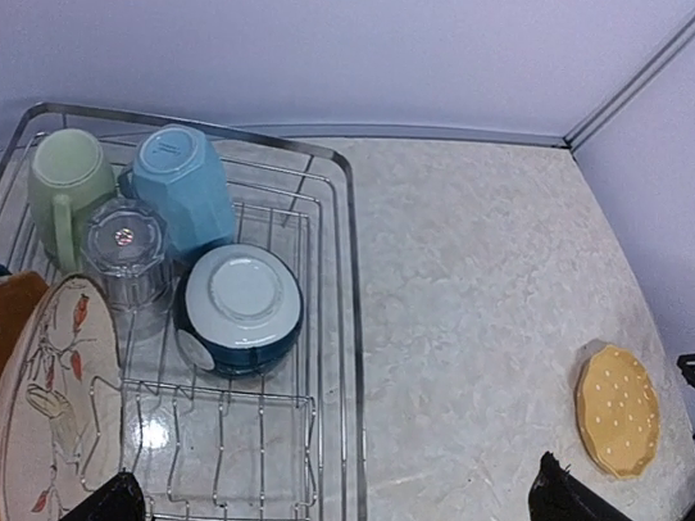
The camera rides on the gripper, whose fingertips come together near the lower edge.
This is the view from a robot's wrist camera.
How should I move — left/right, up/down — so the gripper aims at the light green mug at x=71, y=180? Answer in mm.
Left: 190 millimetres, up: 21 millimetres
lateral/vertical alignment correction for the light blue mug at x=177, y=176
Answer in mm.
Left: 112 millimetres, up: 13 millimetres
Out of the dish rack at x=248, y=466 and the cream plate at x=57, y=417, which is closer to the end effector?
The cream plate
What is the depth gap between the gripper fingertips and the light blue mug at x=177, y=176, along the approach direction only? Answer in mm.
~251 millimetres
How far ahead of the fingertips, along the gripper's axis, is the light green mug at x=71, y=180? Answer in mm.
~229 millimetres
